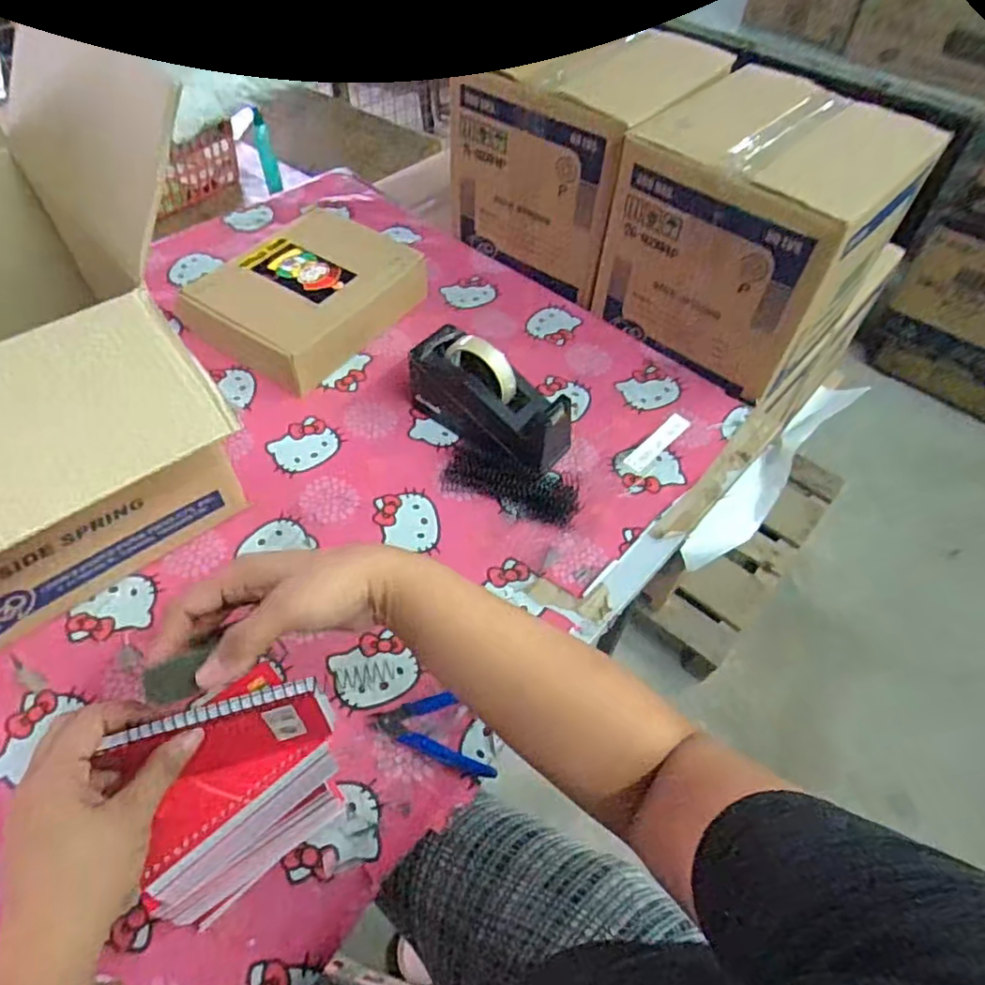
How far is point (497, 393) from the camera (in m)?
0.706
